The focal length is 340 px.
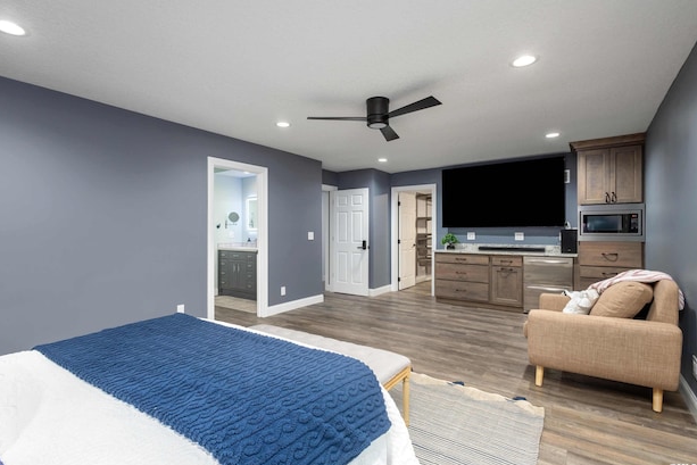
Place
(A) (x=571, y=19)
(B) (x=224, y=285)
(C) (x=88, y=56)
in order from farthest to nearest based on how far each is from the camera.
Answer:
(B) (x=224, y=285) > (C) (x=88, y=56) > (A) (x=571, y=19)

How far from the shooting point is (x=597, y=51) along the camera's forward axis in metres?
2.29

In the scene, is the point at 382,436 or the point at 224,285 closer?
the point at 382,436

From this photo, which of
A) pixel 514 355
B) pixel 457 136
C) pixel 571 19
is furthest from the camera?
pixel 457 136

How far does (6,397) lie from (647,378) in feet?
11.2

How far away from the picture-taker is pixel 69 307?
2901 millimetres

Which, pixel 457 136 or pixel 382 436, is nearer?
pixel 382 436

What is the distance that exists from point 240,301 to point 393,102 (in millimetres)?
4291

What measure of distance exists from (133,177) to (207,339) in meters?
2.39

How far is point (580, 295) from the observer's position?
9.49 feet

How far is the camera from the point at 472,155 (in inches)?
212

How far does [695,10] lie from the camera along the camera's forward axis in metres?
1.87

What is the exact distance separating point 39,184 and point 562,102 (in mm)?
4674

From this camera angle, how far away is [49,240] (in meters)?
2.80

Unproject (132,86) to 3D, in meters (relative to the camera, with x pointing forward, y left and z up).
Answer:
(2.77, 1.79, 1.21)

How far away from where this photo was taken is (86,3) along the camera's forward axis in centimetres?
176

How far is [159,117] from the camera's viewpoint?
354cm

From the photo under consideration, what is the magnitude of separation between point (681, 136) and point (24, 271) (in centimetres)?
524

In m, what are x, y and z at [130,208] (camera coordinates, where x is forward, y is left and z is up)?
(3.31, 2.17, 0.24)

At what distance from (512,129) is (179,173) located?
3.88 metres

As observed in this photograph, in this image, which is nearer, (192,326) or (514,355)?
(192,326)

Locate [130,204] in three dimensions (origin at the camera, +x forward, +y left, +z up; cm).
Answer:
(331, 217, 28)

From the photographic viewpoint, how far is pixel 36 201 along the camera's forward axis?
2.74m
